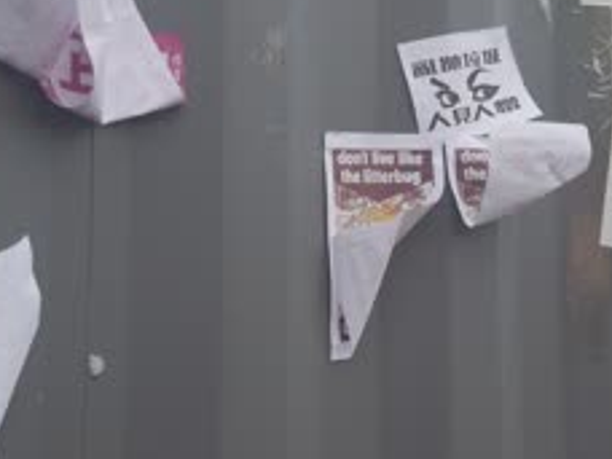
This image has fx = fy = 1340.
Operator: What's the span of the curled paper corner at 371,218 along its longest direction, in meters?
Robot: 0.26 meters
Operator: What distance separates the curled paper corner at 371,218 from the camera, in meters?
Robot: 1.48 meters
